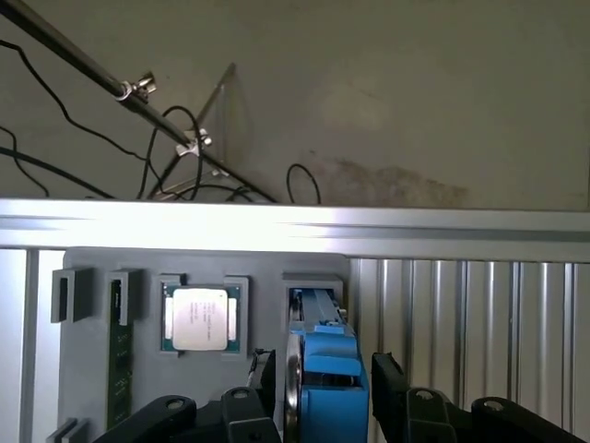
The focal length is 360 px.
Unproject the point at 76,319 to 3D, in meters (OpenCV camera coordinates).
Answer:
(-0.145, 0.063, 0.240)

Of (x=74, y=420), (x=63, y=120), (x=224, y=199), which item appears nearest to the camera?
(x=74, y=420)

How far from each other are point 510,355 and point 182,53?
3.878ft

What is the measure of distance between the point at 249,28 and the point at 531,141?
0.952m

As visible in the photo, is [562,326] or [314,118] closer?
[562,326]

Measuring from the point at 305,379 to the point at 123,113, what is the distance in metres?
1.212

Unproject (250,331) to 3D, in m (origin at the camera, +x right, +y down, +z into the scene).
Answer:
(-0.031, 0.075, 0.255)

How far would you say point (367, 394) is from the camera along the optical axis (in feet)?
0.349

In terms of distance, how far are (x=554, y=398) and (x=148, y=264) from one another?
0.313m

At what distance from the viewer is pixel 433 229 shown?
0.267 m

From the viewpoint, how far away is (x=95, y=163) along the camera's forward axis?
1.112 meters

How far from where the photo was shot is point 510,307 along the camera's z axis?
10.54 inches

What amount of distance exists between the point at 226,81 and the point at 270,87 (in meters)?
0.138

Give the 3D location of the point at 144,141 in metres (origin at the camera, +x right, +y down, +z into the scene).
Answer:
(-0.464, -0.260, 1.116)

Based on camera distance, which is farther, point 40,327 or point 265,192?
point 265,192

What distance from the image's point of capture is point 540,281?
268 millimetres

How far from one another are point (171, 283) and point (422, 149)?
3.393 ft

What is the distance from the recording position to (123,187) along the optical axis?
3.634 ft

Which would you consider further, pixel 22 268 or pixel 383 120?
pixel 383 120

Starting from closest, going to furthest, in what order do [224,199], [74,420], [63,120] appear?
[74,420] < [224,199] < [63,120]

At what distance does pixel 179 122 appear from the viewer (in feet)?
3.587

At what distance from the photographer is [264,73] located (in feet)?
3.685

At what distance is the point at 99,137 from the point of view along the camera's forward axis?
1117mm
